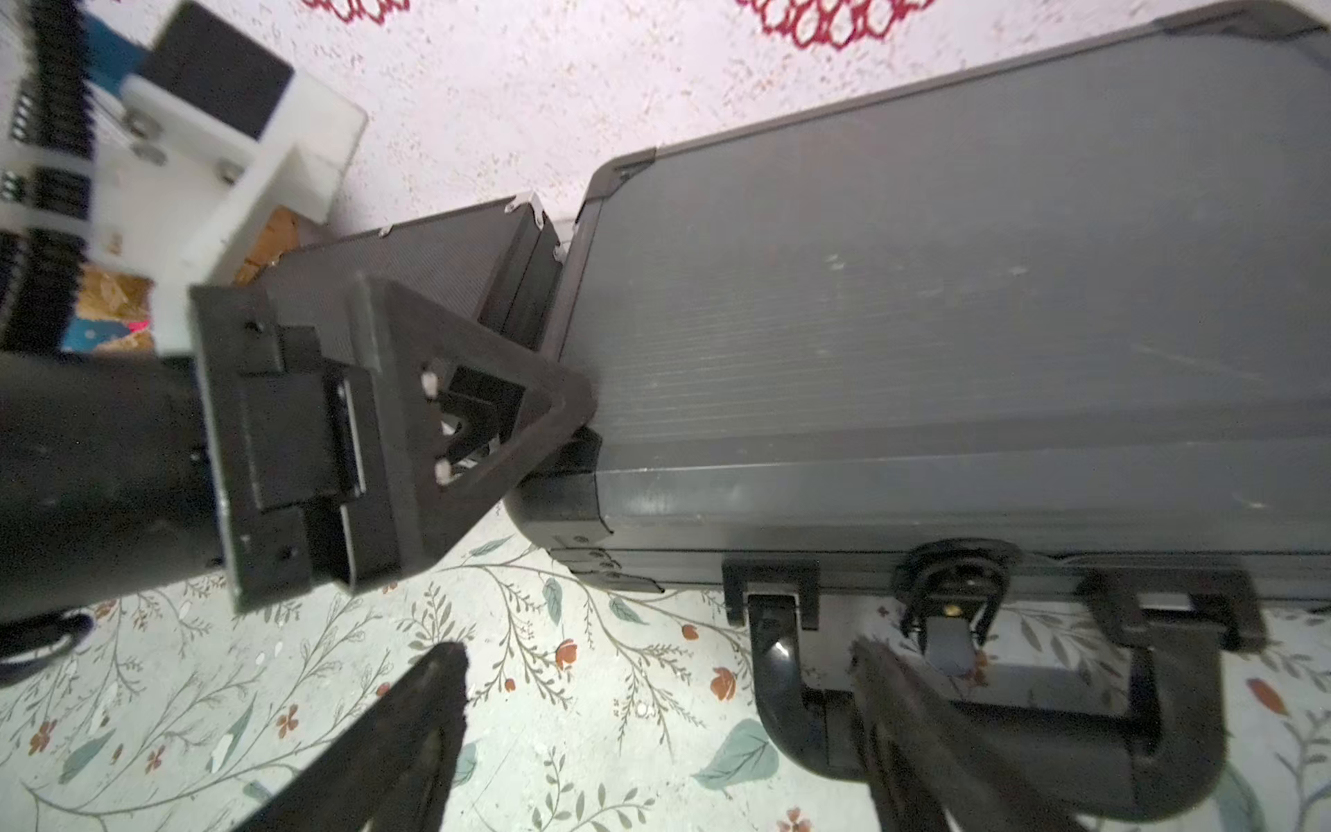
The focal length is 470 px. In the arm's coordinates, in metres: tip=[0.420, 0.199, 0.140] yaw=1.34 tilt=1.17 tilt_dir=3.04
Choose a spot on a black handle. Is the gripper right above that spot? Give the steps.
Black handle: pixel (1134, 767)
Where the gripper would land: (753, 745)
Offset right in the picture ≈ 0.116 m
Offset up in the picture ≈ -0.009 m
Picture right, in the arm's axes = (cos(yaw), sin(yaw)) = (cos(1.34), sin(1.34)) = (0.229, 0.973)
Picture up, in the arm's axes = (-sin(yaw), cos(yaw)) = (-0.973, 0.229)
Move = offset right · picture right + offset up · picture up = 0.116 · (0.229, 0.973) + (-0.009) · (-0.973, 0.229) = (0.035, 0.111) m
New position = tip + move = (0.420, 0.199) + (0.035, 0.111) = (0.455, 0.310) m
Length of the move = √(0.035² + 0.111²) = 0.116 m
Lined up (within 0.02 m)? 0.116 ≥ 0.02, so no
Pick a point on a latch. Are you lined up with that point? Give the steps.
Latch: pixel (954, 573)
Where the gripper would land: (753, 745)
Offset right in the picture ≈ 0.076 m
Offset up in the picture ≈ 0.034 m
Picture right, in the arm's axes = (cos(yaw), sin(yaw)) = (cos(1.34), sin(1.34)) = (0.229, 0.973)
Picture up, in the arm's axes = (-sin(yaw), cos(yaw)) = (-0.973, 0.229)
Move = offset right · picture right + offset up · picture up = 0.076 · (0.229, 0.973) + 0.034 · (-0.973, 0.229) = (-0.016, 0.082) m
New position = tip + move = (0.420, 0.199) + (-0.016, 0.082) = (0.404, 0.281) m
Length of the move = √((-0.016)² + 0.082²) = 0.084 m
Lined up (within 0.02 m)? 0.084 ≥ 0.02, so no
